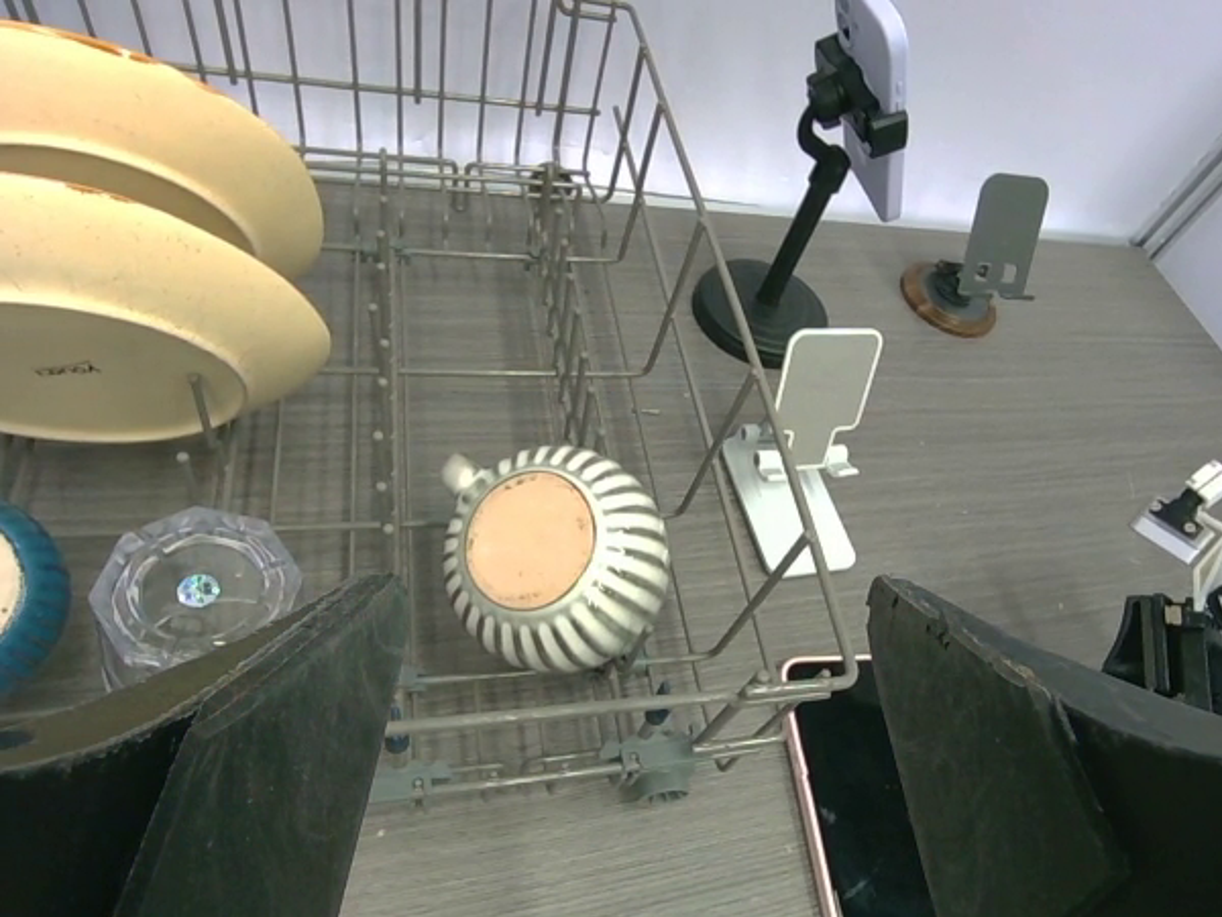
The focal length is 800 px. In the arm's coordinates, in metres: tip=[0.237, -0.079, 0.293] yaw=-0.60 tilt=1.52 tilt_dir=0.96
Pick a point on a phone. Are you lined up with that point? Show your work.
Phone: at (876, 901)
Where the gripper would land, going straight down: (494, 884)
Gap right in the image ≈ 0.189 m
Gap up in the image ≈ -0.003 m
Image right, in the arm's axes = (cos(yaw), sin(yaw)) = (cos(-0.60), sin(-0.60)) = (0.825, -0.565)
Image up, in the arm's axes = (-sin(yaw), cos(yaw)) = (0.565, 0.825)
Move = gap right × image right + gap up × image up = 0.189 × (0.825, -0.565) + (-0.003) × (0.565, 0.825) = (0.154, -0.109) m
Target = tip + move = (0.237, -0.079) + (0.154, -0.109) = (0.391, -0.188) m
Length of the move = √(0.154² + (-0.109)²) = 0.189 m
Lined up (within 0.02 m)? 0.189 ≥ 0.02, so no
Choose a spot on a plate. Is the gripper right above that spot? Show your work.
Plate: at (96, 113)
Where the gripper would land, going straight down: (494, 884)
Gap right in the image ≈ -0.200 m
Gap up in the image ≈ 0.232 m
Image right, in the arm's axes = (cos(yaw), sin(yaw)) = (cos(-0.60), sin(-0.60)) = (0.825, -0.565)
Image up, in the arm's axes = (-sin(yaw), cos(yaw)) = (0.565, 0.825)
Move = gap right × image right + gap up × image up = -0.200 × (0.825, -0.565) + 0.232 × (0.565, 0.825) = (-0.034, 0.304) m
Target = tip + move = (0.237, -0.079) + (-0.034, 0.304) = (0.203, 0.225) m
Length of the move = √((-0.034)² + 0.304²) = 0.306 m
Lined up (within 0.02 m)? 0.306 ≥ 0.02, so no
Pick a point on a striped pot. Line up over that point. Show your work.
Striped pot: at (554, 545)
Where the gripper would land, going straight down: (494, 884)
Gap right in the image ≈ 0.001 m
Gap up in the image ≈ 0.103 m
Image right, in the arm's axes = (cos(yaw), sin(yaw)) = (cos(-0.60), sin(-0.60)) = (0.825, -0.565)
Image up, in the arm's axes = (-sin(yaw), cos(yaw)) = (0.565, 0.825)
Move = gap right × image right + gap up × image up = 0.001 × (0.825, -0.565) + 0.103 × (0.565, 0.825) = (0.059, 0.084) m
Target = tip + move = (0.237, -0.079) + (0.059, 0.084) = (0.296, 0.005) m
Length of the move = √(0.059² + 0.084²) = 0.103 m
Lined up to begin with (within 0.02 m)? 0.103 ≥ 0.02, so no
